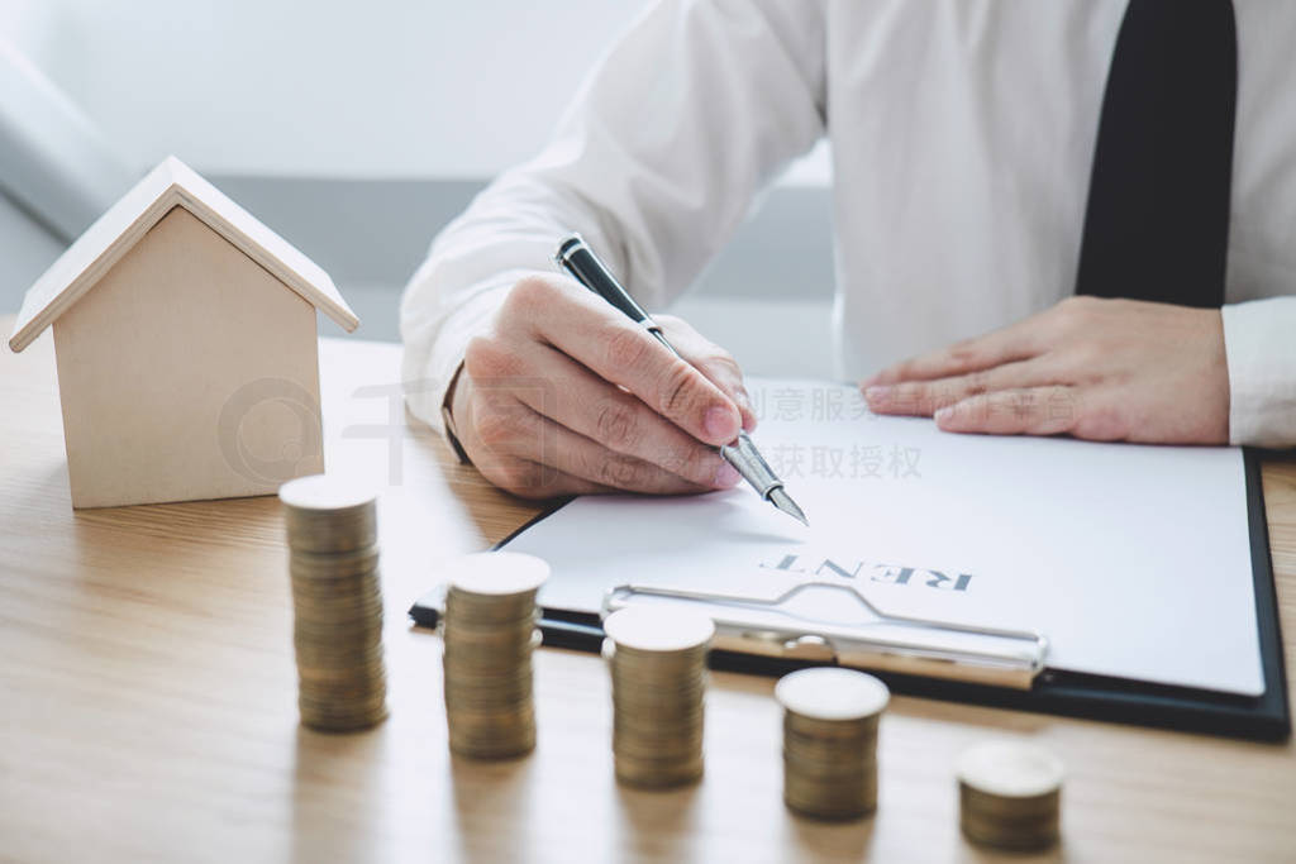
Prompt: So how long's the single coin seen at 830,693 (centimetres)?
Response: Measured end to end, the single coin seen at 830,693 is approximately 2.5cm.

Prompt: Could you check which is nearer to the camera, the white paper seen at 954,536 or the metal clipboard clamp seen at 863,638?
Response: The white paper seen at 954,536 and the metal clipboard clamp seen at 863,638 differ in depth, and the closer of them is the metal clipboard clamp.

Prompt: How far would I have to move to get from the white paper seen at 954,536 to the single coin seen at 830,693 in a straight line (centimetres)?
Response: Going straight from the white paper seen at 954,536 to the single coin seen at 830,693 covers 13.3cm.

